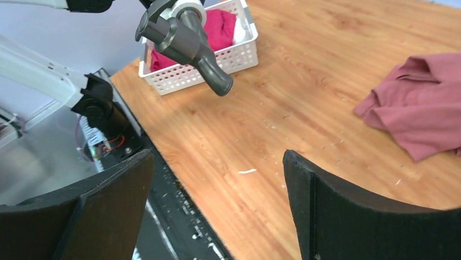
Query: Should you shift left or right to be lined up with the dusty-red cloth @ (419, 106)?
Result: right
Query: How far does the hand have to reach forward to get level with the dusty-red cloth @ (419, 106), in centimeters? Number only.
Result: 18.3
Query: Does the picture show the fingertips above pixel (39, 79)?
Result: no
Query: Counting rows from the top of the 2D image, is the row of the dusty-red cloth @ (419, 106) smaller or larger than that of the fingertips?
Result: smaller
